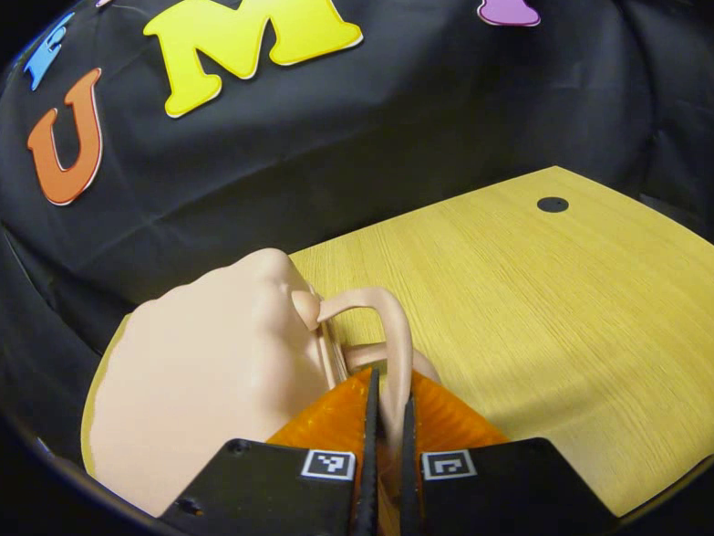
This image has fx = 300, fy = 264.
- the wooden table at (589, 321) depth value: 20 centimeters
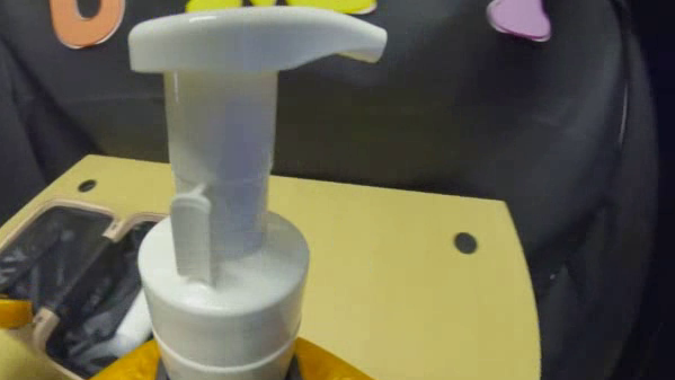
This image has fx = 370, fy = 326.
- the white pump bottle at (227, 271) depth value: 8 centimeters
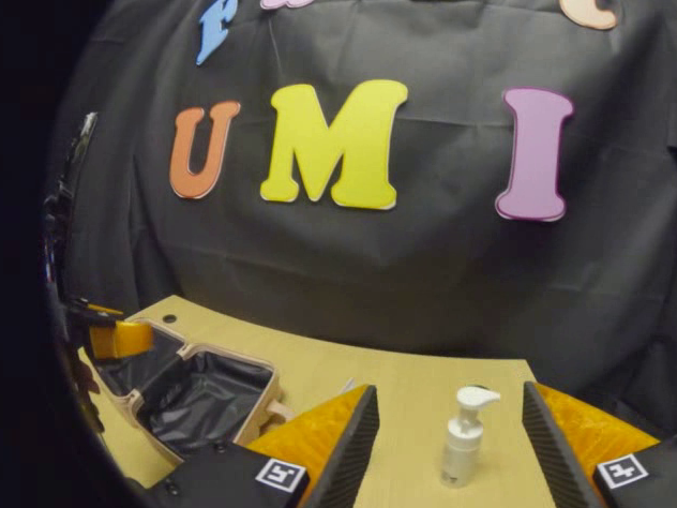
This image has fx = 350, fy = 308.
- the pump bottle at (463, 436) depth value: 32 centimeters
